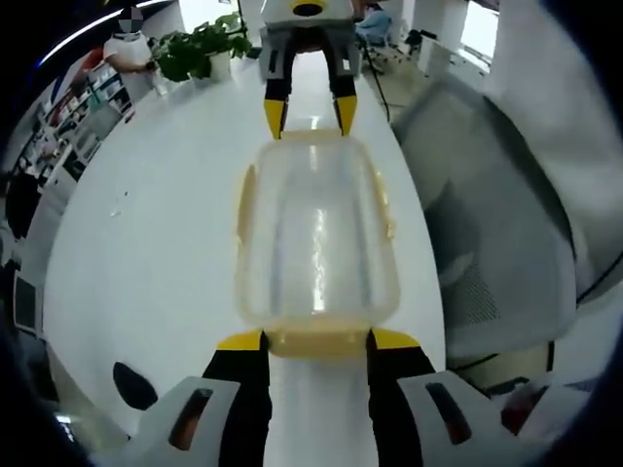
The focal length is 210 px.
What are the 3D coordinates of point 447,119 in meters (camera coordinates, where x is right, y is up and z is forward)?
(0.227, 0.200, 0.264)

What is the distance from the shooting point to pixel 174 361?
0.186 meters

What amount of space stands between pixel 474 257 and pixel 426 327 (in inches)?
4.33

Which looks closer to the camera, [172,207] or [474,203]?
[474,203]

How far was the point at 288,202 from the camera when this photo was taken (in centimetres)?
23.1

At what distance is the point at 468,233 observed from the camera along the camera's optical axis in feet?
0.746

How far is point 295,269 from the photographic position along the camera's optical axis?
0.199m

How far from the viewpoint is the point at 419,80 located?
7.231ft

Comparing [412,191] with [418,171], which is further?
[418,171]

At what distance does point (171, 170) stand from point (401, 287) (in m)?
0.461

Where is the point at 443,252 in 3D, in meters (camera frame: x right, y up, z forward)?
(0.187, -0.027, 0.264)

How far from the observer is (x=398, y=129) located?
1.221 ft

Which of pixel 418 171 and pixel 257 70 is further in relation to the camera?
pixel 257 70

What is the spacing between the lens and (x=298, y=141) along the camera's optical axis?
201 millimetres

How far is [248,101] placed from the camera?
43.9 cm

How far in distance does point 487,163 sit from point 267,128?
0.397 meters

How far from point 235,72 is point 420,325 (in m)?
0.955

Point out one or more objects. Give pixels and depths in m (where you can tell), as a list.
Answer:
- grey mesh chair (487, 243)
- white table (146, 243): 0.263 m
- clear plastic container (316, 243)
- yellow end latch (316, 342): 0.110 m
- black mouse (133, 386)
- potted plant (200, 49)
